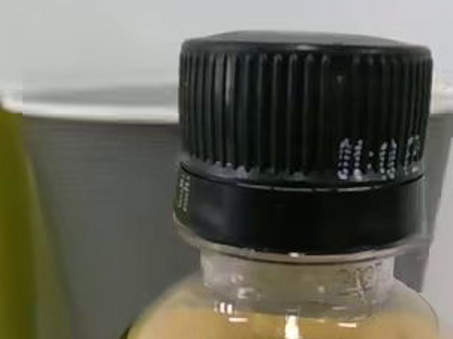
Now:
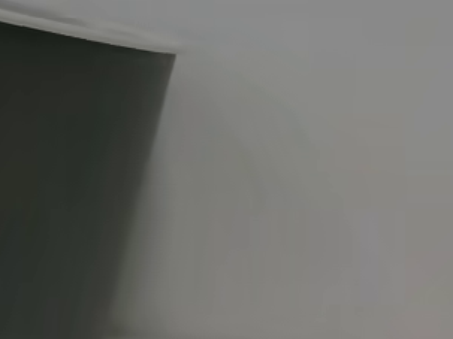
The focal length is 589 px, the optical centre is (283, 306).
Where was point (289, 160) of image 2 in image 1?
out of view
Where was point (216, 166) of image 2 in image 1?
out of view
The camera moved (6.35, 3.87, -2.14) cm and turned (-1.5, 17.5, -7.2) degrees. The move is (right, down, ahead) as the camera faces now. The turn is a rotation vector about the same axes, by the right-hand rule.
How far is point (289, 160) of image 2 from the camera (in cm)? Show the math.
Same point in image 1: out of view, so can't triangulate
Depth by eye ≈ 43.4 cm
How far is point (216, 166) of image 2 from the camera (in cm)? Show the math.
Same point in image 1: out of view, so can't triangulate
Depth by eye ≈ 42.9 cm
